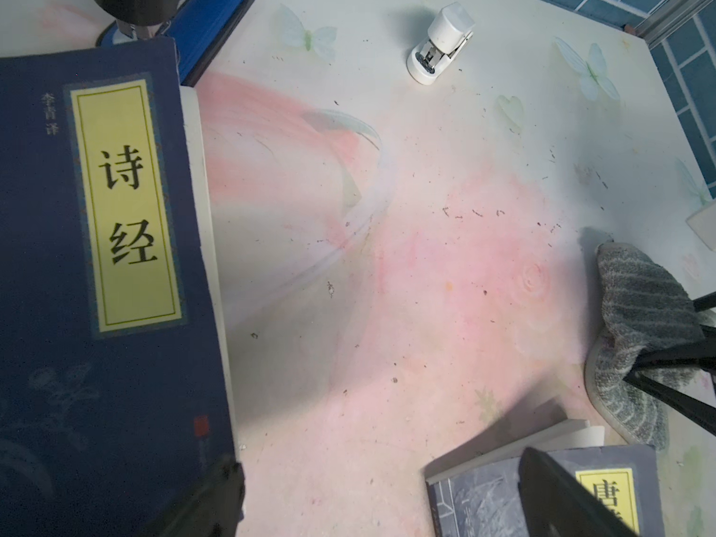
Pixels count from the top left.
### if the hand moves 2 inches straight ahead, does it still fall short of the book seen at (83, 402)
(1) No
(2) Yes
1

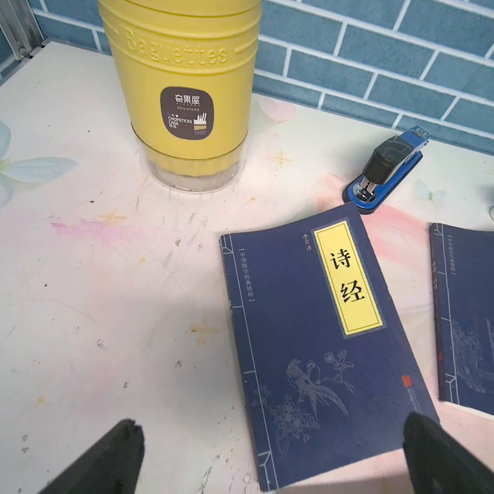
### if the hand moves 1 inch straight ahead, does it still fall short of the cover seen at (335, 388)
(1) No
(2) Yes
2

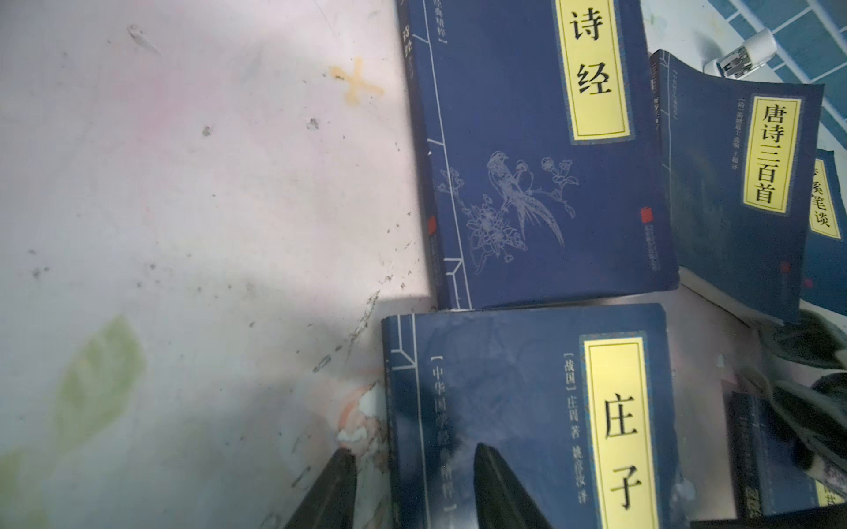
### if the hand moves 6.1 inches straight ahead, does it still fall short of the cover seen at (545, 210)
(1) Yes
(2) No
2

